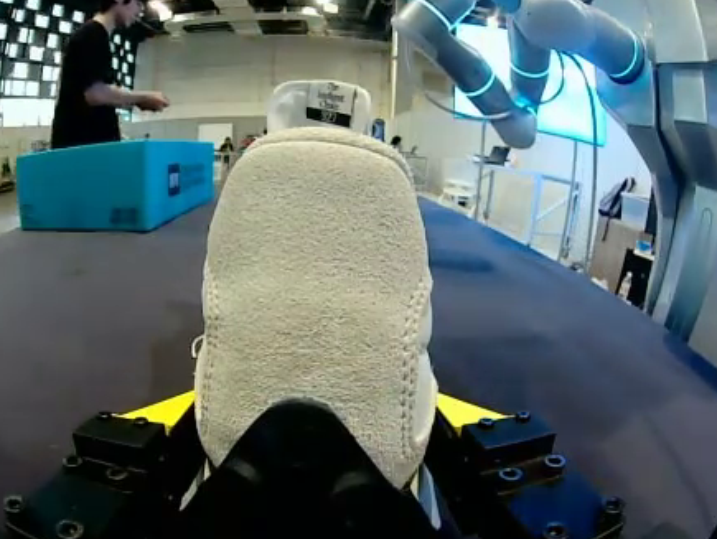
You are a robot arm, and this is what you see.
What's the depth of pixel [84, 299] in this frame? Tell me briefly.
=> 0.234 m.
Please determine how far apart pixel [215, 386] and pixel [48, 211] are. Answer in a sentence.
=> It comes to 0.593 m.
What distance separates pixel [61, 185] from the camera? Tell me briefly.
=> Around 0.397 m.
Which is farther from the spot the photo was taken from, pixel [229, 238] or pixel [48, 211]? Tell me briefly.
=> Looks like pixel [48, 211].
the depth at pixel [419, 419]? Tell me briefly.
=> About 0.082 m.
